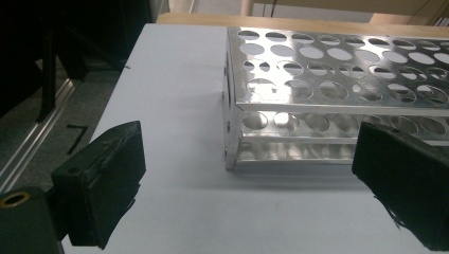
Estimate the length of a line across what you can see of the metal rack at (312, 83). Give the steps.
Real size ≈ 11.3 cm
Edge pixels: (336, 34), (336, 162)
Size in pixels = 162 - 34 = 128 px
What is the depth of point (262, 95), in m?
0.140
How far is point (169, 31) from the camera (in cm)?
34.9
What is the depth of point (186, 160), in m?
0.191
